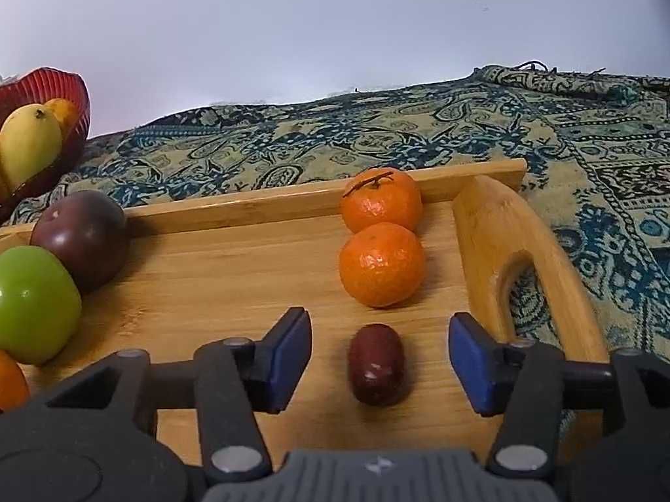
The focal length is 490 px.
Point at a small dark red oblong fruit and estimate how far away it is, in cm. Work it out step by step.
Position in the image: (376, 362)
Edges: (347, 368), (406, 362)
Apparent span = sqrt((406 - 347)**2 + (368 - 362)**2) = 59 px
Actual span ~ 2.1 cm
Distance = focal length * actual span / apparent span = 490 * 2.1 / 59 = 17.4 cm
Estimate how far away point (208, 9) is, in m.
0.56
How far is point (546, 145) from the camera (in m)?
0.33
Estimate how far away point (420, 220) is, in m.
0.25
